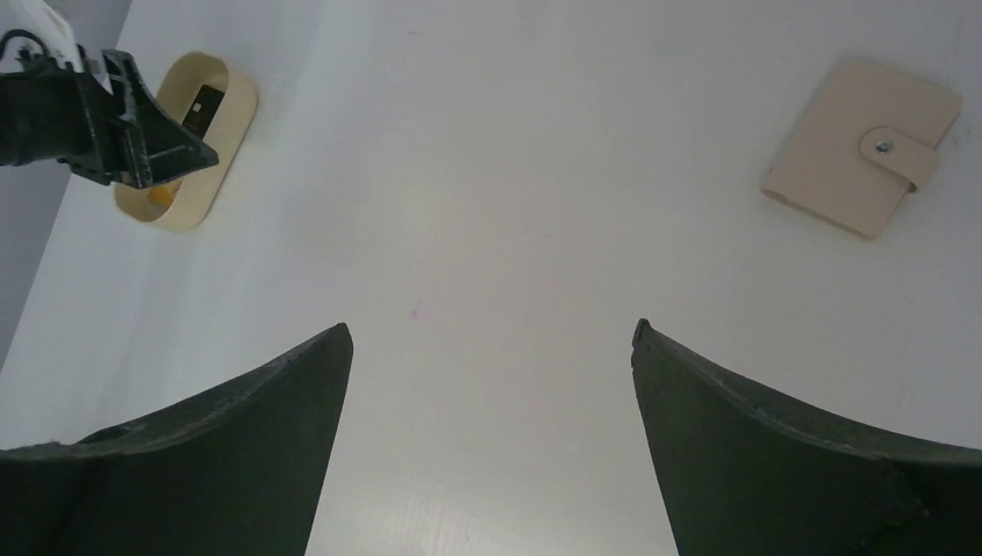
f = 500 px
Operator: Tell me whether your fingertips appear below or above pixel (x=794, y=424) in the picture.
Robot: Above
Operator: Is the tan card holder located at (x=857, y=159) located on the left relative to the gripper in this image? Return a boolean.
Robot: False
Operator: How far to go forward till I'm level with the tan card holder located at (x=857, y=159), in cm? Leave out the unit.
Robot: 18.6
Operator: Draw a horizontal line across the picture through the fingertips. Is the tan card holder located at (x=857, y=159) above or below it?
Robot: Above
